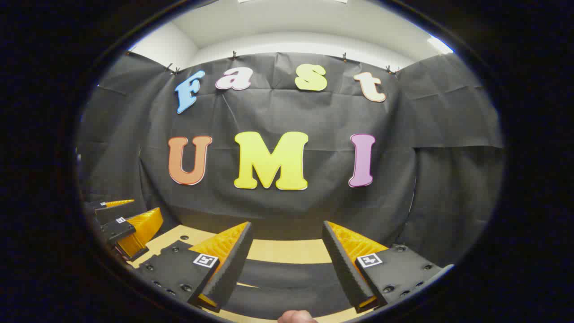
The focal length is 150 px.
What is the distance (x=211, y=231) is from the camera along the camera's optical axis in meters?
0.682

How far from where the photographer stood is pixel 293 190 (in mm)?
716

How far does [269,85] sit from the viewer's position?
735 millimetres

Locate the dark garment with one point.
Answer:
(287, 286)

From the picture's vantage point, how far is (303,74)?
0.756m

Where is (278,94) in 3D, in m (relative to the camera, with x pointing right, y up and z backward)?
(-0.053, 0.453, -0.734)

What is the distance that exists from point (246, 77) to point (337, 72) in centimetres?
62.7

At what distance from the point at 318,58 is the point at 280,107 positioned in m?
0.606

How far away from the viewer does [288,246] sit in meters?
0.651

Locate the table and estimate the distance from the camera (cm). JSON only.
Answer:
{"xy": [291, 251], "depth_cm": 59.9}

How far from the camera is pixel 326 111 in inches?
29.75

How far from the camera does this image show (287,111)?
732mm

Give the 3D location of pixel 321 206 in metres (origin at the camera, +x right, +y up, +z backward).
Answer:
(0.181, -0.250, -0.730)

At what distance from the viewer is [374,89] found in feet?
2.518

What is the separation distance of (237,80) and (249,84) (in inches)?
3.55

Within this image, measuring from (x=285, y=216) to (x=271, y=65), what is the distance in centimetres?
104.1

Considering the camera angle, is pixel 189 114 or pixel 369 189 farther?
pixel 369 189
